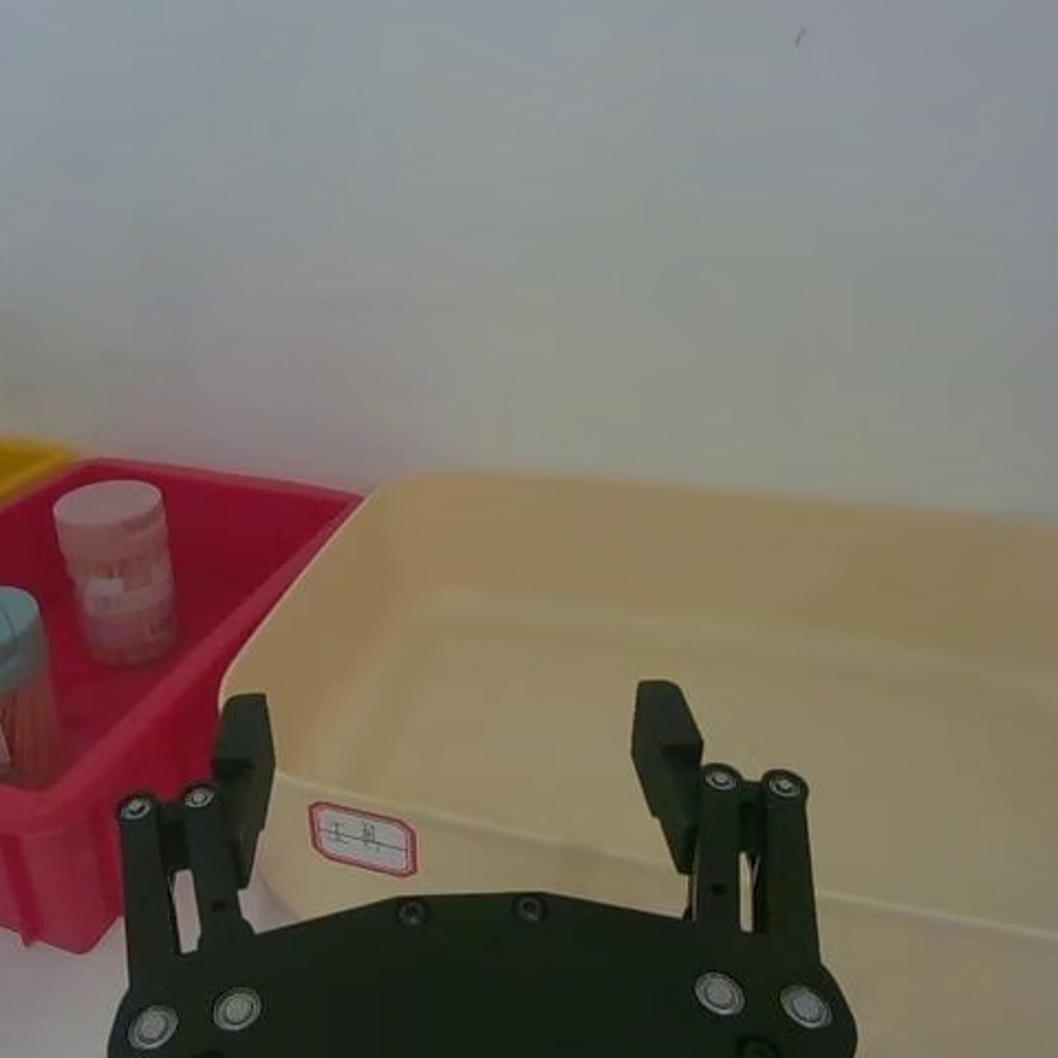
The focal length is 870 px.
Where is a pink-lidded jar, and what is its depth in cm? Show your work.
Position in the image: (113, 530)
Edges: (104, 481), (134, 662)
Size in pixels = sqrt((134 - 104)^2 + (662 - 481)^2) = 183 px
Real size ≈ 9.0 cm
Depth = focal length * real size / size in pixels = 870 * 9.0 / 183 = 42.8 cm
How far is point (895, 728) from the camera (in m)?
0.386
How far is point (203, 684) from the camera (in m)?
0.313
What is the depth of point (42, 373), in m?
0.521
